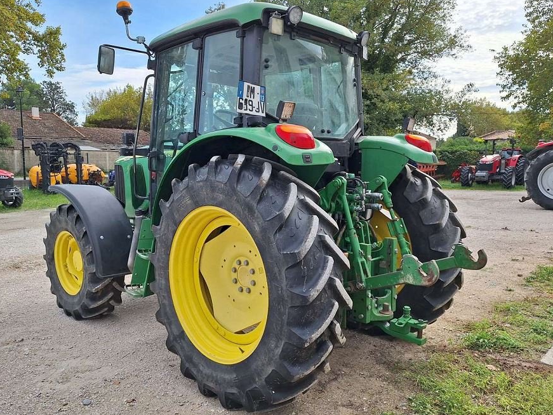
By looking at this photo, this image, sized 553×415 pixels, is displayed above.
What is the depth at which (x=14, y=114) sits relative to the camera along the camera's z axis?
108ft

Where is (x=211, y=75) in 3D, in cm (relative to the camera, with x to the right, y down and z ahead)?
(-46, -93, 308)

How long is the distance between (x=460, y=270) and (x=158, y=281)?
2.13 meters

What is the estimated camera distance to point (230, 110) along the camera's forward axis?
302cm

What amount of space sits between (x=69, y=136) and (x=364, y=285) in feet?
111

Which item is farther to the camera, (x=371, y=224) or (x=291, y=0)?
(x=291, y=0)

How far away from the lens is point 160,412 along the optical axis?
2.49 m

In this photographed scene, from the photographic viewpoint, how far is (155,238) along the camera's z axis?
9.62 feet

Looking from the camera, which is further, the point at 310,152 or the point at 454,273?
the point at 454,273

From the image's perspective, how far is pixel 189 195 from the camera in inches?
104

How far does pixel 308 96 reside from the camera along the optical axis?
122 inches

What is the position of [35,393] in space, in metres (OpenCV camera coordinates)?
(-1.48, 1.14, 2.70)

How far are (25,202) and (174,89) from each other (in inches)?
550

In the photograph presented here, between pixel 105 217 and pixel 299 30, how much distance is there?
214 cm

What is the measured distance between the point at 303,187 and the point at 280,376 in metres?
0.98

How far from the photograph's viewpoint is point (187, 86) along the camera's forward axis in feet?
10.9

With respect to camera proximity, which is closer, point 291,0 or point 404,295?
point 404,295

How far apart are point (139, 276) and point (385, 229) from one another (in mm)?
1915

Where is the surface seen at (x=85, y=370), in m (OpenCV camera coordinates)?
(-1.30, 1.11, 2.99)

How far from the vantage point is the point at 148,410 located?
2504mm

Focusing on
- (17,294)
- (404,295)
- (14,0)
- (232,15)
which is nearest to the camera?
(232,15)

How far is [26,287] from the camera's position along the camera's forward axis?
16.5 ft

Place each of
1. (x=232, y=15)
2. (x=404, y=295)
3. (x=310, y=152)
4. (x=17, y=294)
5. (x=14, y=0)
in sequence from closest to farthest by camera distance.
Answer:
(x=310, y=152)
(x=232, y=15)
(x=404, y=295)
(x=17, y=294)
(x=14, y=0)
